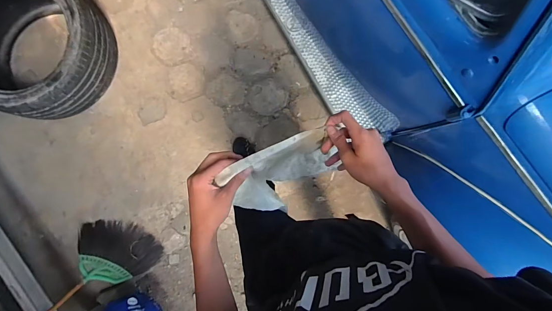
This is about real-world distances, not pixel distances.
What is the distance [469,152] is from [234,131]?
3.255ft

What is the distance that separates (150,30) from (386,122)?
1217 mm

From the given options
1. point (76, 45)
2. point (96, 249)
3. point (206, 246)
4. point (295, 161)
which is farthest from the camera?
point (96, 249)

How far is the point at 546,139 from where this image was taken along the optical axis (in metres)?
0.649

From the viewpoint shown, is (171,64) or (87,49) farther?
(171,64)

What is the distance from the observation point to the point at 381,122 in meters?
1.241

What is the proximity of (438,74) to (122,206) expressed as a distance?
1.426 meters

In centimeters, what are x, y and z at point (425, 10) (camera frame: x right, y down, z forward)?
(33.4, -32.4, 65.5)

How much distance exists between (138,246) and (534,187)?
1.467 m

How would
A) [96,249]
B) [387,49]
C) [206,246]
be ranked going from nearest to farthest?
[206,246] → [387,49] → [96,249]

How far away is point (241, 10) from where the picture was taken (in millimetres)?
1493

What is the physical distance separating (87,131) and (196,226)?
1333mm

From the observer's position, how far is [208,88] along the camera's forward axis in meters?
1.476

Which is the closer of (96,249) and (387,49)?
(387,49)

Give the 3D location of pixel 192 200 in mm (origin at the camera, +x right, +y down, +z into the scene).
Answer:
(-125, 68, 452)

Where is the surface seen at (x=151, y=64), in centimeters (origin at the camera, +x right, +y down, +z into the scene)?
(-61.3, -44.8, 148.2)

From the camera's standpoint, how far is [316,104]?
4.810 ft

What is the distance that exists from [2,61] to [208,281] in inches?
66.74

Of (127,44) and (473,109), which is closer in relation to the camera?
(473,109)

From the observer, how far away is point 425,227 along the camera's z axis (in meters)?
0.422

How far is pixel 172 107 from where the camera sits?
1477mm

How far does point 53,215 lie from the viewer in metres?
1.458

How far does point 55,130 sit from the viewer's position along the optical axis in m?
1.488
